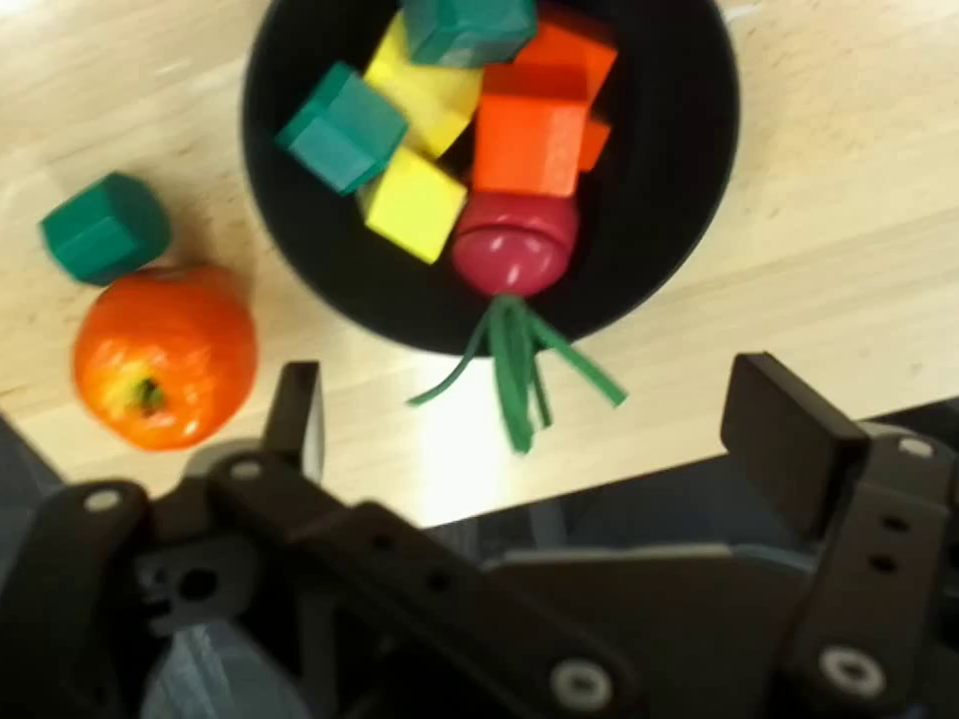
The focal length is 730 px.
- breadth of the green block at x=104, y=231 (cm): 5.1
